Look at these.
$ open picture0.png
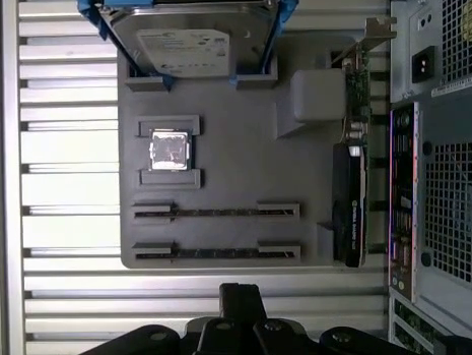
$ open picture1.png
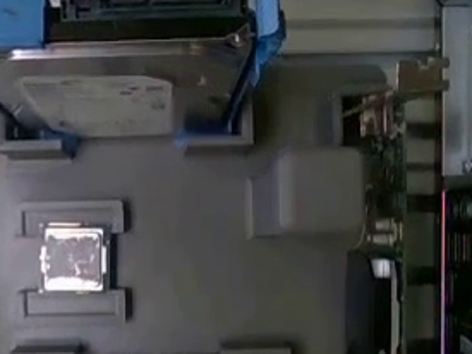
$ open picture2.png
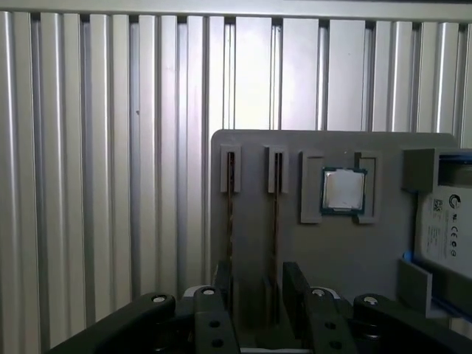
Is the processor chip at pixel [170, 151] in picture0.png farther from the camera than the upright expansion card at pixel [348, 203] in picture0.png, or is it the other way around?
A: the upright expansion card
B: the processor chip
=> B
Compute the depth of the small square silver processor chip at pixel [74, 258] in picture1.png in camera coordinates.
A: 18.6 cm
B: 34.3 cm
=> B
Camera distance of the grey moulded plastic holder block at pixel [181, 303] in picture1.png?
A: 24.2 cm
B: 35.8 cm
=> B
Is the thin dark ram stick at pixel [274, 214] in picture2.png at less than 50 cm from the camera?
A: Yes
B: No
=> A
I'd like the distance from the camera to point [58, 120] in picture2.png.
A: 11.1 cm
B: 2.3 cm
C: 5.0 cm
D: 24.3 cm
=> D
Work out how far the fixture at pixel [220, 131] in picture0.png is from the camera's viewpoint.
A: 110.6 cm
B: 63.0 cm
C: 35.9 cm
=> C
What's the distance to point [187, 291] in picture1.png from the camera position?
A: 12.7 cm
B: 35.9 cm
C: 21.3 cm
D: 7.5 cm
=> B
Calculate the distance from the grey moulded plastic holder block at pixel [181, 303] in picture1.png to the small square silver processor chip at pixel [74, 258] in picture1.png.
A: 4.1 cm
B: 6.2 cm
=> B
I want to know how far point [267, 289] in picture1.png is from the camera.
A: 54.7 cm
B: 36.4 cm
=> B
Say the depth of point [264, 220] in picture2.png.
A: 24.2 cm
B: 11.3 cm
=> A
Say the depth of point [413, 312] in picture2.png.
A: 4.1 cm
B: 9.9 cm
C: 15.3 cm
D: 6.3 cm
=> B
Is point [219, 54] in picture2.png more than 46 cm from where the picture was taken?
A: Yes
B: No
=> B
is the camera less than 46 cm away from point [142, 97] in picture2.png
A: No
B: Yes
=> B
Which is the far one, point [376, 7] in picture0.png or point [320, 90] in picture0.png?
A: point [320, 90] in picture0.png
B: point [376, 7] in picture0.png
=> B
